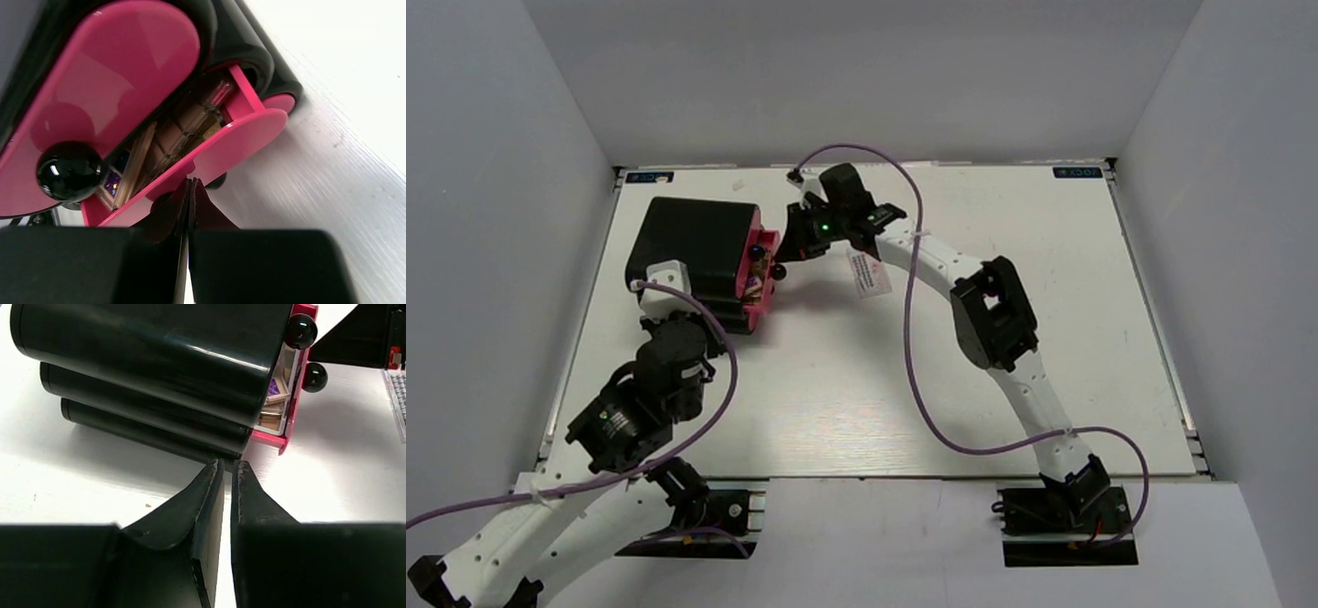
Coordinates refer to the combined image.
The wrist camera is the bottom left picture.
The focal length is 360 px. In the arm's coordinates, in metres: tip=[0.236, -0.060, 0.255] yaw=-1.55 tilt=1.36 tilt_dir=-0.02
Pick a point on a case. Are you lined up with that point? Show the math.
Case: at (157, 306)
Spot straight below the gripper: (193, 552)
Error right in the picture: about -0.047 m
Error up in the picture: about 0.145 m
Picture right, in the arm's axes = (cos(yaw), sin(yaw)) = (cos(-1.55), sin(-1.55)) = (0.021, -1.000)
Picture up, in the arm's axes = (-sin(yaw), cos(yaw)) = (1.000, 0.021)
Move = error right * picture right + error up * picture up = -0.047 * (0.021, -1.000) + 0.145 * (1.000, 0.021) = (0.144, 0.050) m
New position = tip + move = (0.236, -0.060) + (0.144, 0.050) = (0.380, -0.010) m
Length of the move = sqrt(0.144^2 + 0.050^2) = 0.152 m
Lined up (within 0.02 m)? 0.152 >= 0.02, so no
